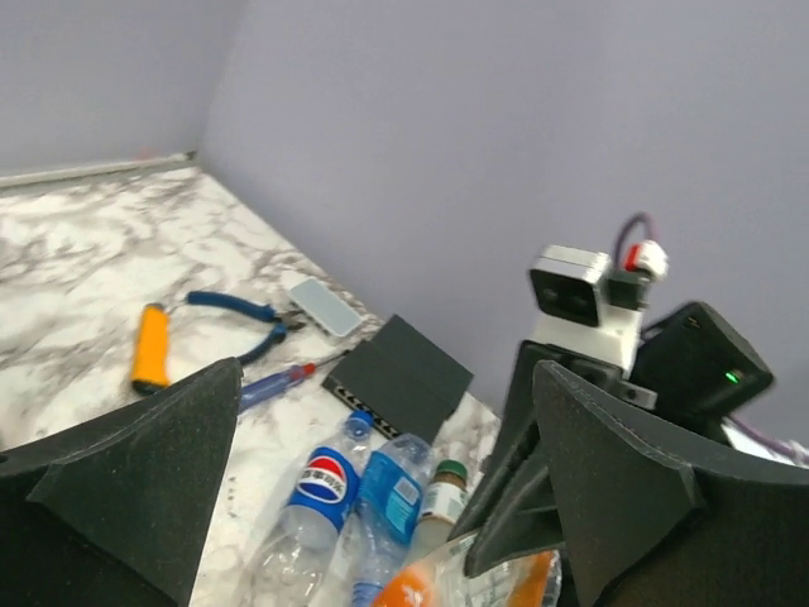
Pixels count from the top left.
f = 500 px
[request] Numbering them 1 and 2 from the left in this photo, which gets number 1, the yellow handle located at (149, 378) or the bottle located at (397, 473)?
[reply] the yellow handle
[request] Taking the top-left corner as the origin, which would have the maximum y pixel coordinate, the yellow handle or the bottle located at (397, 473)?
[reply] the bottle
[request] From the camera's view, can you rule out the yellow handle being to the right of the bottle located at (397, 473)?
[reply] yes
